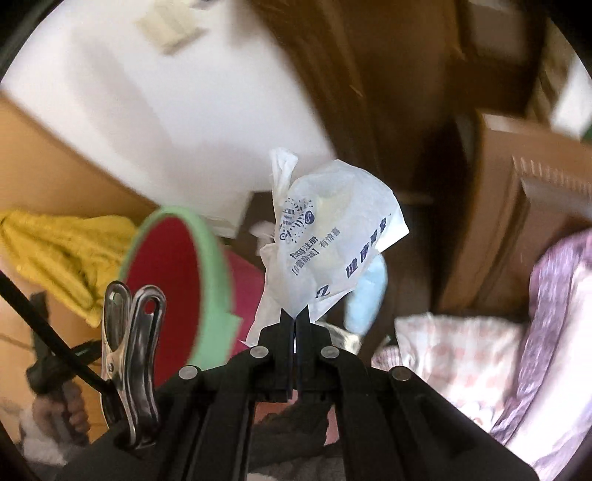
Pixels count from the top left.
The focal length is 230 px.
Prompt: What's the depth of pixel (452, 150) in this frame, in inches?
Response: Close to 8.4 in.

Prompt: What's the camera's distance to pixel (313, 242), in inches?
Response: Pixel (313, 242) sits about 4.9 in away.

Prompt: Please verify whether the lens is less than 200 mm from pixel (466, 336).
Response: nope

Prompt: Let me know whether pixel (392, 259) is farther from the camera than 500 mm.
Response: nope

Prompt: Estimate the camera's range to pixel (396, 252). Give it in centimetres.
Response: Its depth is about 38.0 cm.

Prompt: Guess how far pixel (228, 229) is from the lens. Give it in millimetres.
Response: 1012 mm, roughly.

